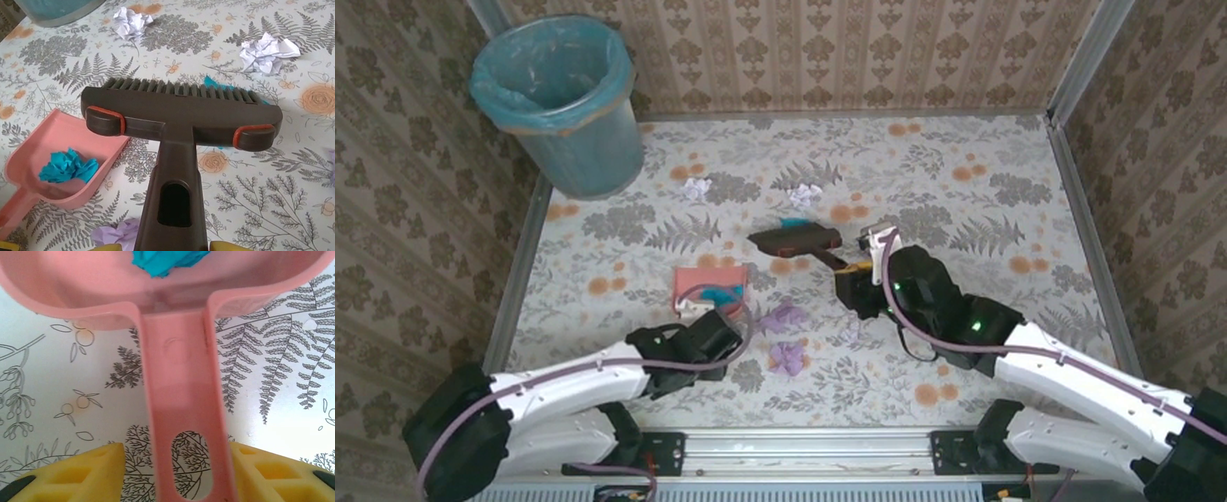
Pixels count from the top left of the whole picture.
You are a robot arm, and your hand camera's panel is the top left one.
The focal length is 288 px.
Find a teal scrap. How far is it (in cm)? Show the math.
Pixel: (70, 168)
Edge pixels: (68, 148), (68, 180)
Span in the image = 180 - 148 = 32 px
Physical span: about 4.3 cm
Depth = focal length * physical span / span in the image = 288 * 4.3 / 32 = 38.7 cm
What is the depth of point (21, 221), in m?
0.36
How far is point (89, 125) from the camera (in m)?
0.18
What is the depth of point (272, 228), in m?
0.27
